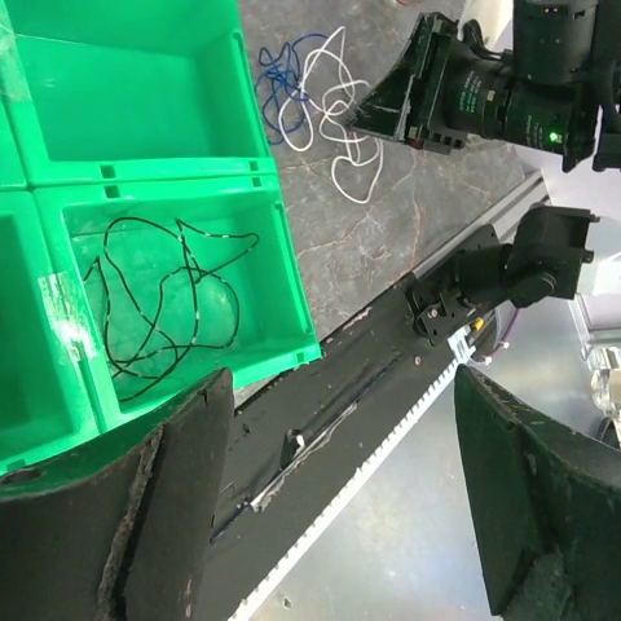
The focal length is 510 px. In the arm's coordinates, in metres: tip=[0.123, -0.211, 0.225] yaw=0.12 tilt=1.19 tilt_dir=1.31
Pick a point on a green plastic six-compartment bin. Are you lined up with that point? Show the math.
Green plastic six-compartment bin: pixel (115, 104)
Going straight down, the gripper lands at: (98, 390)
Error right in the image ≈ -0.005 m (measured parallel to the ground, though from here the point appears right of the landing spot)
Error up in the image ≈ 0.186 m
Image right, in the arm's axes = (cos(yaw), sin(yaw)) = (cos(0.12), sin(0.12)) = (0.993, 0.120)
Image up, in the arm's axes = (-sin(yaw), cos(yaw)) = (-0.120, 0.993)
Move = error right × image right + error up × image up = -0.005 × (0.993, 0.120) + 0.186 × (-0.120, 0.993) = (-0.027, 0.184) m
Target = tip + move = (0.123, -0.211) + (-0.027, 0.184) = (0.096, -0.027) m
Distance to move = √((-0.027)² + 0.184²) = 0.186 m
Lined up (within 0.02 m)? 0.186 ≥ 0.02, so no
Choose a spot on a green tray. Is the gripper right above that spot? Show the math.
Green tray: pixel (66, 219)
Going straight down, the gripper lands at: (98, 390)
Error right in the image ≈ -0.039 m
Error up in the image ≈ 0.083 m
Image right, in the arm's axes = (cos(yaw), sin(yaw)) = (cos(0.12), sin(0.12)) = (0.993, 0.120)
Image up, in the arm's axes = (-sin(yaw), cos(yaw)) = (-0.120, 0.993)
Move = error right × image right + error up × image up = -0.039 × (0.993, 0.120) + 0.083 × (-0.120, 0.993) = (-0.049, 0.078) m
Target = tip + move = (0.123, -0.211) + (-0.049, 0.078) = (0.074, -0.133) m
Distance to move = √((-0.049)² + 0.078²) = 0.092 m
Lined up (within 0.02 m)? 0.092 ≥ 0.02, so no
